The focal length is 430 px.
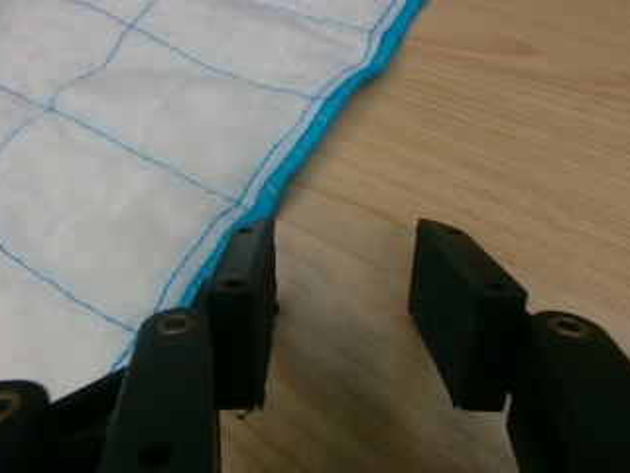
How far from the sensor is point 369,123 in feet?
0.475

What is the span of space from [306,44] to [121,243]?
103 millimetres

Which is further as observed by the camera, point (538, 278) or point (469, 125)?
point (469, 125)

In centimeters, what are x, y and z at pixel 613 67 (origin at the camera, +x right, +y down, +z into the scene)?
(10.9, -6.2, 15.8)

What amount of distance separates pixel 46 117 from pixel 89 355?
9.0 cm

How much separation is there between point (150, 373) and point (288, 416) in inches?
2.13

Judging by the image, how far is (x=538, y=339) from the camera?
0.207 feet

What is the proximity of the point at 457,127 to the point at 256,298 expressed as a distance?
4.17 inches

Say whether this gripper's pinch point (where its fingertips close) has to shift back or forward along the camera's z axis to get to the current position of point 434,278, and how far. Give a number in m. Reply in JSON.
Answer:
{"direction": "back", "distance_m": 0.029}

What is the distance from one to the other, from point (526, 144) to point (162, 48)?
0.451 feet

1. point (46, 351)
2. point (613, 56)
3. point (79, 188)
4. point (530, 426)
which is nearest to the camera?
point (530, 426)

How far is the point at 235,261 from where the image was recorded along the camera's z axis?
0.073 metres

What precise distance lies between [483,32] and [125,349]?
0.556ft

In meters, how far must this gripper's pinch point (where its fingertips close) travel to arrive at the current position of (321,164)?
0.037

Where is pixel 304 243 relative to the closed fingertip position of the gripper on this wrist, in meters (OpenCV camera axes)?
(-0.009, -0.004, 0.009)

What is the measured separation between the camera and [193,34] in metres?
0.169

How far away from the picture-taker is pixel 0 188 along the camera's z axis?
13.0cm

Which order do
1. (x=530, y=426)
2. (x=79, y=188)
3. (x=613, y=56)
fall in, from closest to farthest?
1. (x=530, y=426)
2. (x=79, y=188)
3. (x=613, y=56)

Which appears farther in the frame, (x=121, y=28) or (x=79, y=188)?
(x=121, y=28)

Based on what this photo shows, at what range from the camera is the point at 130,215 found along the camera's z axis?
126 millimetres

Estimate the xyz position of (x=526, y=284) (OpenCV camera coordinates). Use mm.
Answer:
(56, 13, 115)

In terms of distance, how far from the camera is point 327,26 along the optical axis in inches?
6.74

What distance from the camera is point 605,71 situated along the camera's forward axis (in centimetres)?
15.7

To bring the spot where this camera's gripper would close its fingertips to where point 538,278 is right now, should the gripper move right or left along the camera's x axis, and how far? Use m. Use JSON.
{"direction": "right", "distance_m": 0.054}

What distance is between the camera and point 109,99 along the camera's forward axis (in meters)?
0.150

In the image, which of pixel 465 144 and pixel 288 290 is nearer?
pixel 288 290

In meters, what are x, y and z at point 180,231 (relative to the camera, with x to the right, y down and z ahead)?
(-0.039, -0.001, 0.123)
